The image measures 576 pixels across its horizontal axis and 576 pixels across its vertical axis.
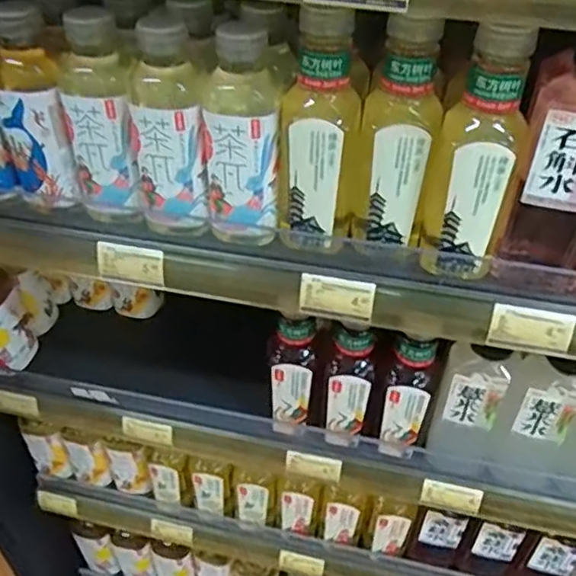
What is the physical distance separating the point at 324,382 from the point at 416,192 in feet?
0.842

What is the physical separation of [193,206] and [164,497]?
0.543 m

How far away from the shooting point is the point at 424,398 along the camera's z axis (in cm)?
63.5

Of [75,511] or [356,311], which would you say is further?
[75,511]

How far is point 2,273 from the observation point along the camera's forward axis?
0.769 m

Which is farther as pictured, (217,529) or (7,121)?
(217,529)

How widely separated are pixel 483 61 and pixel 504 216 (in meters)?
0.127

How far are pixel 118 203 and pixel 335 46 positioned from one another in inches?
9.89

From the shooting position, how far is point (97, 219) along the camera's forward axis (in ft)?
1.980

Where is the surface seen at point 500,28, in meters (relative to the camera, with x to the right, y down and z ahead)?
(0.145, -0.176, 0.412)

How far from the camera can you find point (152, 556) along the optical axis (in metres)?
1.085

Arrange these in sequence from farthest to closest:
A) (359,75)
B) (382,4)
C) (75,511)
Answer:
(75,511), (359,75), (382,4)

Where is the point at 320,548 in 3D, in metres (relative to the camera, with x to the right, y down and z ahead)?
(0.048, 0.385, 0.895)

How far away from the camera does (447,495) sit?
0.705 metres

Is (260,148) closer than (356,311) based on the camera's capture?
Yes

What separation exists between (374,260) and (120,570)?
915mm

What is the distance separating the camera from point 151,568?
3.647 ft

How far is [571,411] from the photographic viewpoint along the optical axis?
1.941ft

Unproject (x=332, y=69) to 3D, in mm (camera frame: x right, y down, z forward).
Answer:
(33, -163, 452)

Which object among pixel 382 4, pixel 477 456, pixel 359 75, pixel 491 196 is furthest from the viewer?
pixel 477 456

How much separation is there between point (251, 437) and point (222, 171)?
0.364m

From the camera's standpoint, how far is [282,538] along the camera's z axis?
0.898 m

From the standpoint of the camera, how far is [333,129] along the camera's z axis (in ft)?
1.545
